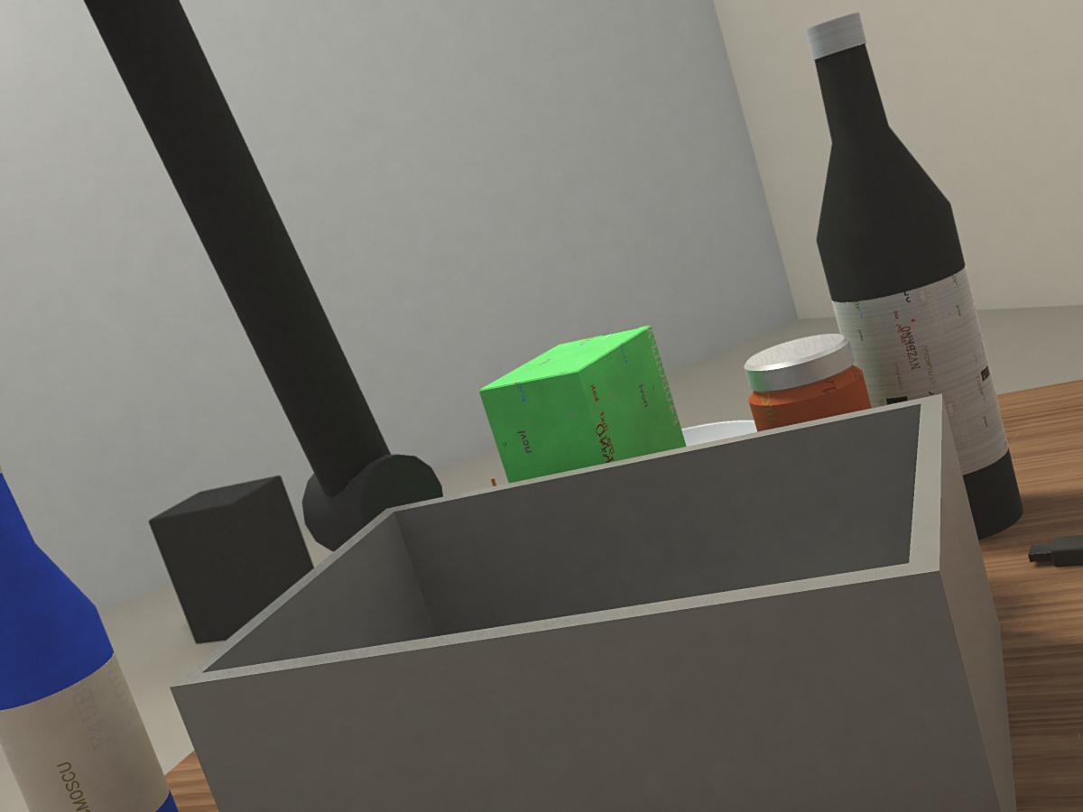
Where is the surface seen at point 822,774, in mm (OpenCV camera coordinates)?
(93, 122, 387)

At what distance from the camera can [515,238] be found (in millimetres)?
4313

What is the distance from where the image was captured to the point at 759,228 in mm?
4809

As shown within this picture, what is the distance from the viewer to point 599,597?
612mm

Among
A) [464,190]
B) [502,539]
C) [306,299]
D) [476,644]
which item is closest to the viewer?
[476,644]

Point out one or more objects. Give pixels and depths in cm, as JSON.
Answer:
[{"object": "plug", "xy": [1059, 551], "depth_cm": 59.8}]

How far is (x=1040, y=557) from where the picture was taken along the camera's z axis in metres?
0.608

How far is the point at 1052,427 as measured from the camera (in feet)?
2.656

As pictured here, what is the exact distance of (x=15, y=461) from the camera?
3.580 meters

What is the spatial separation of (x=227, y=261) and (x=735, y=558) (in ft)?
1.164

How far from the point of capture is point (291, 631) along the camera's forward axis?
20.98 inches

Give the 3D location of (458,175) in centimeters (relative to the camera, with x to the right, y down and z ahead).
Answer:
(-30.1, -83.0, 420.1)

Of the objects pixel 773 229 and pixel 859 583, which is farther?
pixel 773 229

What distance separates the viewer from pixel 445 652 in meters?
0.421

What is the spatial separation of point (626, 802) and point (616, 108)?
4.278 meters

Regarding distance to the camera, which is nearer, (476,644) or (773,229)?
(476,644)

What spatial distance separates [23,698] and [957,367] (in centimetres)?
50.3

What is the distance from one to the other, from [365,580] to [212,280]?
341.3 centimetres
